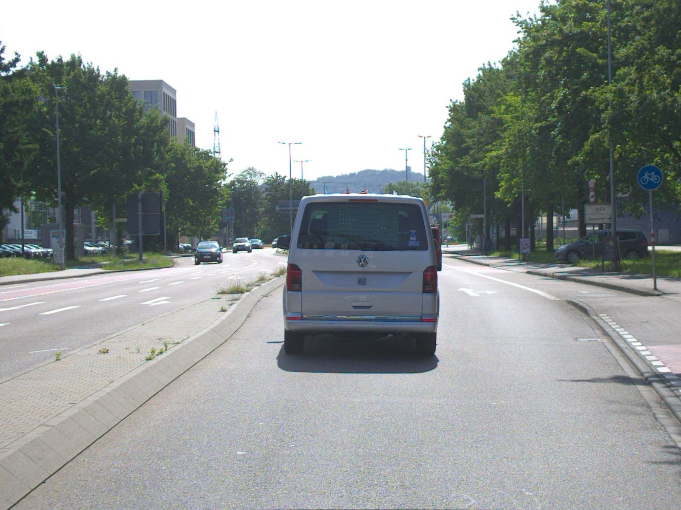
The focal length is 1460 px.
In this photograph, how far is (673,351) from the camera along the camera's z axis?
18574mm

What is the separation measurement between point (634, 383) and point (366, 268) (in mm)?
3203

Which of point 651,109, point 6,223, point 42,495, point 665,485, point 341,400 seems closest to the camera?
point 42,495

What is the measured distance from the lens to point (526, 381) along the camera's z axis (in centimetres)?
1496

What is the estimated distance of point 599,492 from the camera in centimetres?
890

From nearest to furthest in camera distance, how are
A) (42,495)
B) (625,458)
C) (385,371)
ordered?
(42,495) → (625,458) → (385,371)

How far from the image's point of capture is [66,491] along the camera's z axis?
8454mm

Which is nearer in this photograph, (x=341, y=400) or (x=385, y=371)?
(x=341, y=400)

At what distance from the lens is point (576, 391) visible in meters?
14.2

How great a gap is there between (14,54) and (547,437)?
6415 cm

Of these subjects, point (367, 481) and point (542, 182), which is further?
point (542, 182)

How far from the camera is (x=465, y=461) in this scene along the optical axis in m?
9.67

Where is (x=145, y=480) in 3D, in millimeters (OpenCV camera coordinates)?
(-1192, 1372, 8960)

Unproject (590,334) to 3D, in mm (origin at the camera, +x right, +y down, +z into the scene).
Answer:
(3839, 1211, 22361)

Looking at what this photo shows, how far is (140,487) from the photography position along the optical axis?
8.65 metres

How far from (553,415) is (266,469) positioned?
3771mm

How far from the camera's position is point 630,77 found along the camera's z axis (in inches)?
2003

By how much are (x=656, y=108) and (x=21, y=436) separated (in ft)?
133

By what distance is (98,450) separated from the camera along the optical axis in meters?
9.99

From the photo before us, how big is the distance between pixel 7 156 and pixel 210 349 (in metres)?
49.6

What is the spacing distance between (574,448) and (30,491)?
13.7 ft

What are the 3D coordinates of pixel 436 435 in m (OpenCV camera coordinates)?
(0.73, 1.35, 11.00)

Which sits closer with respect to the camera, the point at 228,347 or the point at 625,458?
the point at 625,458
